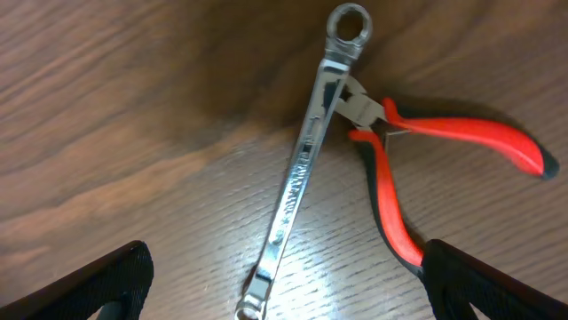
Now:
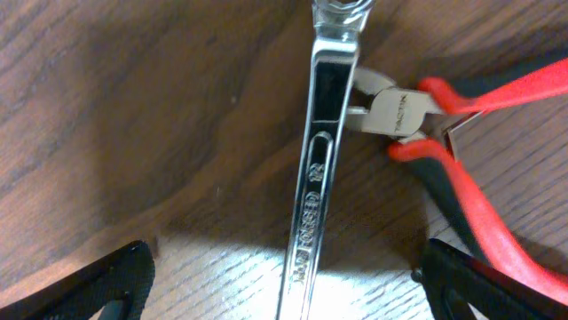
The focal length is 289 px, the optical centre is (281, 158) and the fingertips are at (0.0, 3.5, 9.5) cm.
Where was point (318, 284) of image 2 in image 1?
[298, 219]
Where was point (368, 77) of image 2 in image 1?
[353, 83]
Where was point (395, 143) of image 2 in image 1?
[354, 128]
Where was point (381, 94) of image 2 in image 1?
[356, 95]
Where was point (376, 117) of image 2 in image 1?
[349, 108]
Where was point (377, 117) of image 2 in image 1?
[349, 108]
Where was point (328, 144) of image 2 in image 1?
[317, 125]
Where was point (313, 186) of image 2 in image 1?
[306, 148]
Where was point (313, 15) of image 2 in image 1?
[323, 44]
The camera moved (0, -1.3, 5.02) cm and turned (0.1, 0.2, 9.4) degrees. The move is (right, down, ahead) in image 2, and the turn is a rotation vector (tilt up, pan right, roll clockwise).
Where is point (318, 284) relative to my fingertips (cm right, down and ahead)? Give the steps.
Same point in image 1: (298, 219)
Lens distortion: small
Corrected for the turn = (298, 219) rotated by (-0.1, -0.2, -9.4) degrees = (307, 216)
Shift in y = 216 - 284 = -68 px
Pixels from centre = 216 - 158 = 58 px
Depth = (focal length * move down - pixels from centre * move ahead) / shift = (289 * (-1.3) - 58 * 5.02) / (-68) = (-375.7 - 291.16) / (-68) = -666.86 / (-68) = 9.8 cm
Right of the camera = (x - centre x) * depth / focal length = (318 - 281) * 9.8 / 289 = 1.3 cm
Down from the camera = (y - centre y) * depth / focal length = (284 - 158) * 9.8 / 289 = 4.3 cm
From the fingertips = (right, down, depth) - fingertips = (1.3, 4.3, 9.8) - (0.0, 3.5, 9.5) = (1.3, 0.8, 0.3) cm
Would closing now pinch that exact spot? yes
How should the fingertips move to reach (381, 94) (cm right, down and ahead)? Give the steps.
Same point in image 1: (356, 95)
Lens distortion: small
Corrected for the turn = (356, 95) rotated by (-0.1, -0.2, -9.4) degrees = (344, 84)
Shift in x = 344 - 381 = -37 px
Pixels from centre = 344 - 281 = 63 px
Depth = (focal length * move right - pixels from centre * move ahead) / shift = (289 * 0 - 63 * 5.02) / (-37) = (0 - 316.26) / (-37) = -316.26 / (-37) = 8.5 cm
Right of the camera = (x - centre x) * depth / focal length = (381 - 281) * 8.5 / 289 = 2.9 cm
Down from the camera = (y - centre y) * depth / focal length = (94 - 158) * 8.5 / 289 = -1.9 cm
From the fingertips = (right, down, depth) - fingertips = (2.9, -1.9, 8.5) - (0.0, 3.5, 9.5) = (2.9, -5.4, -1.0) cm
Would closing now pinch that exact spot? no
